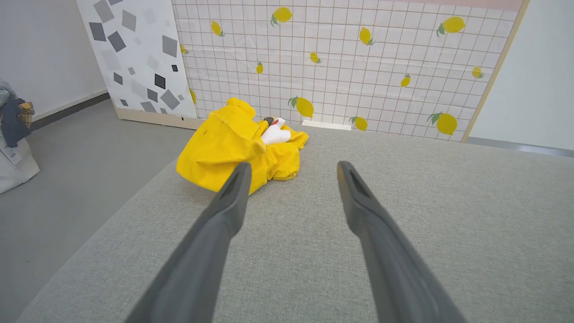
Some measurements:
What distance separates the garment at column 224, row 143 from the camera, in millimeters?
288
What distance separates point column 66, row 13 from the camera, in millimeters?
1232
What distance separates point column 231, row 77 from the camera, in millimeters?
1006
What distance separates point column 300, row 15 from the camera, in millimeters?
808
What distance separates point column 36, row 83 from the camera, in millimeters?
1187
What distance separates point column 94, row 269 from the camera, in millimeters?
235
